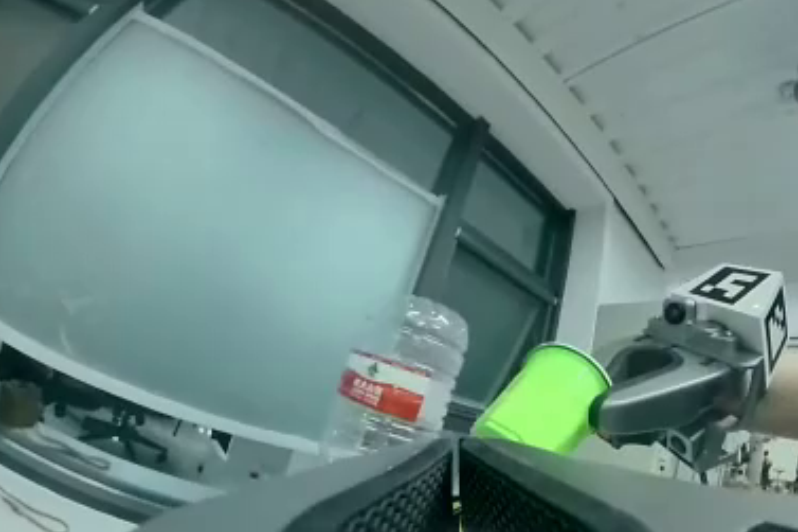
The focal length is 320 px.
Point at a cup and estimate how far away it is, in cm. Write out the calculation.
Position in the image: (545, 393)
Edges: (512, 379), (586, 437)
Apparent span = √((586 - 512)² + (437 - 379)²) = 94 px
Real span ≈ 5.6 cm
Depth = focal length · real span / apparent span = 320 · 5.6 / 94 = 19.1 cm
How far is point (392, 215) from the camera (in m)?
1.443
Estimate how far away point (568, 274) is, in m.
2.058
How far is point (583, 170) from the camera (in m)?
1.859
